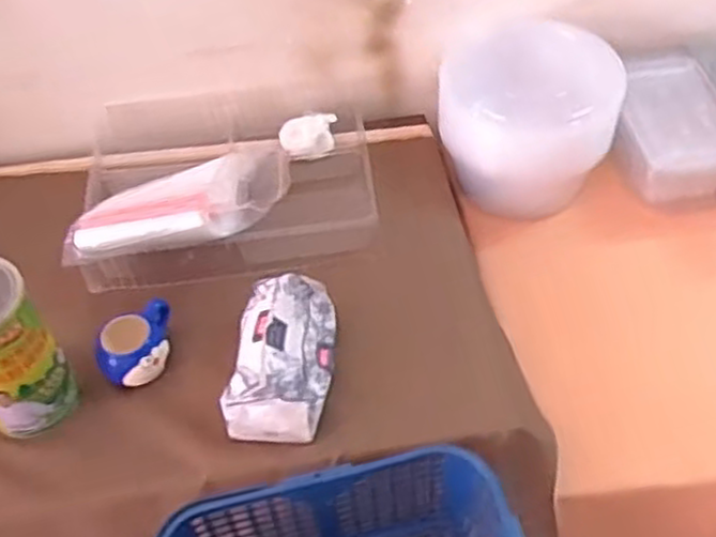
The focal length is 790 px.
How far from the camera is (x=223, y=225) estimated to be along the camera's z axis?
3.016 feet

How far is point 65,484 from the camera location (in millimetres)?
848

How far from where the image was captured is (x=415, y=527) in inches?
33.50

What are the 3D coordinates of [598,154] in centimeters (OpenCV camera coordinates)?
(32.3, -15.3, 106.0)

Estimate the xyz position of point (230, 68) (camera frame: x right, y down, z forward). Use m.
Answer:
(-0.180, -0.283, 1.131)

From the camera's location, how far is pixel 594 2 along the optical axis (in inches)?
43.07

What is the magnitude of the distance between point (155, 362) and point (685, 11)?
0.880 metres

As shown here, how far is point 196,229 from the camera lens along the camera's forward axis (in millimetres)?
916

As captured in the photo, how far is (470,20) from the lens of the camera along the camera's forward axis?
3.524 ft

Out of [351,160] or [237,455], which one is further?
[351,160]

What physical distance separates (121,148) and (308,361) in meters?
0.512

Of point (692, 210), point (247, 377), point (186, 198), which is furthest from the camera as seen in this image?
point (692, 210)

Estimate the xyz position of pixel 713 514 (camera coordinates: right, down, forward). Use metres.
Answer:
(0.418, 0.289, 0.923)

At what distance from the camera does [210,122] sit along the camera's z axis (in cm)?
116.3

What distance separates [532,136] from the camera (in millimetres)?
1002

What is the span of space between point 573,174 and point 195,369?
1.806 ft

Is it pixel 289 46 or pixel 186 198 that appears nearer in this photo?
pixel 186 198

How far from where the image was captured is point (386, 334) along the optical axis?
3.029 ft

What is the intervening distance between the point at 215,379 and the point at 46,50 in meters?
0.527

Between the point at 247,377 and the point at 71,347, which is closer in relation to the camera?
the point at 247,377

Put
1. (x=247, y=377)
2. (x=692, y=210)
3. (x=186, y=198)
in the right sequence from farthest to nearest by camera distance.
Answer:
(x=692, y=210) > (x=186, y=198) > (x=247, y=377)

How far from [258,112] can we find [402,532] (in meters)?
0.630

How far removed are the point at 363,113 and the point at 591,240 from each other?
1.230 ft
